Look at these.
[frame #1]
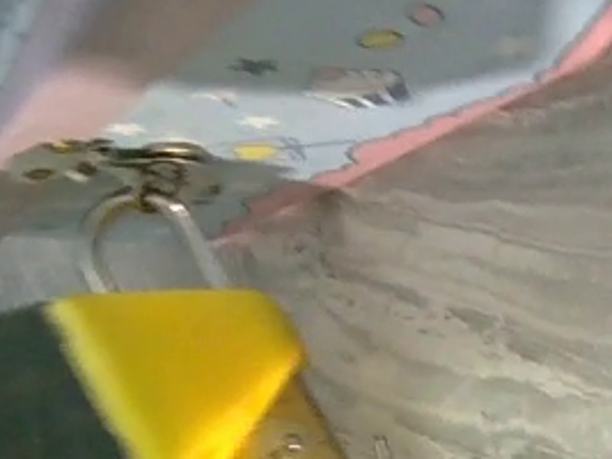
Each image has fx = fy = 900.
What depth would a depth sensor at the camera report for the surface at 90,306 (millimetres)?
Estimated at 150 millimeters.
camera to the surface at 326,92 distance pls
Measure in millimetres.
Depth: 147 millimeters.
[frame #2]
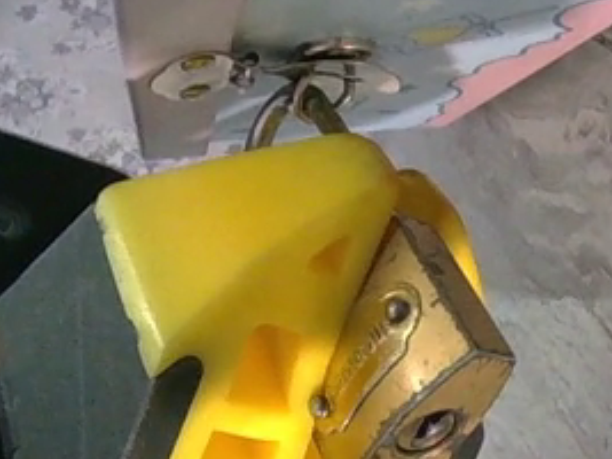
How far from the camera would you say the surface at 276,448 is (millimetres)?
About 117 millimeters.
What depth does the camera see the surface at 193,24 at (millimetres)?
Estimated at 116 millimeters.
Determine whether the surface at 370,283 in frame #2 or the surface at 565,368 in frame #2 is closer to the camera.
The surface at 370,283 in frame #2 sits closer.
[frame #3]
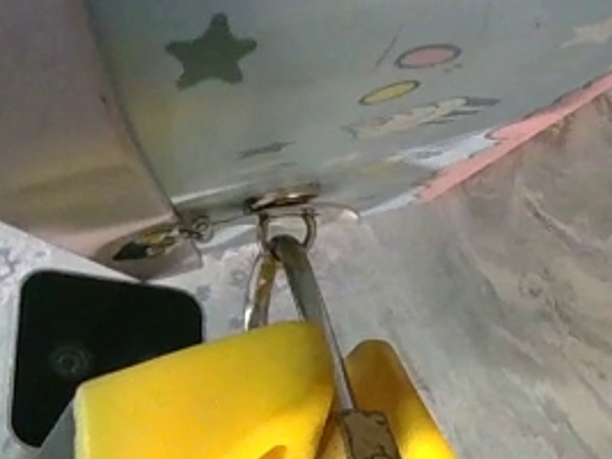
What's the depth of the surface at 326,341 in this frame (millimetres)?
That's 117 millimeters.
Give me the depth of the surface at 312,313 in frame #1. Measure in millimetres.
Maybe 215 millimeters.
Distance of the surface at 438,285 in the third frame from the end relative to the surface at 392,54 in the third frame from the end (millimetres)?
I get 53 millimeters.
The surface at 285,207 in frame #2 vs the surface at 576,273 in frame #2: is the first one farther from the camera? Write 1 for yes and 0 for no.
0
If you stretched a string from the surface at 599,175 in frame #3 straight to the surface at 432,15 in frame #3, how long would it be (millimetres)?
60 millimeters
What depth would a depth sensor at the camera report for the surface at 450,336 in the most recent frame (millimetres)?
That's 247 millimeters.
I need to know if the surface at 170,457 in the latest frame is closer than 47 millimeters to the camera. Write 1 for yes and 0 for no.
0
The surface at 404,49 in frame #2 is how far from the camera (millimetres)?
Somewhere near 135 millimeters.
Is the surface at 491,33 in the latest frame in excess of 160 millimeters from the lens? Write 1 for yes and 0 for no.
0
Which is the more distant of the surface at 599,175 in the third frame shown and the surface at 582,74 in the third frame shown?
That would be the surface at 599,175 in the third frame shown.
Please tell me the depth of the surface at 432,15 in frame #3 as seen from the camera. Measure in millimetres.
77 millimeters or so.
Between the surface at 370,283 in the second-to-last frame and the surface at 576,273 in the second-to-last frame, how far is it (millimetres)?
Best guess: 78 millimeters.
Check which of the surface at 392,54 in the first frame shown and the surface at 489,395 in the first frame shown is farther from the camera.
My answer is the surface at 489,395 in the first frame shown.
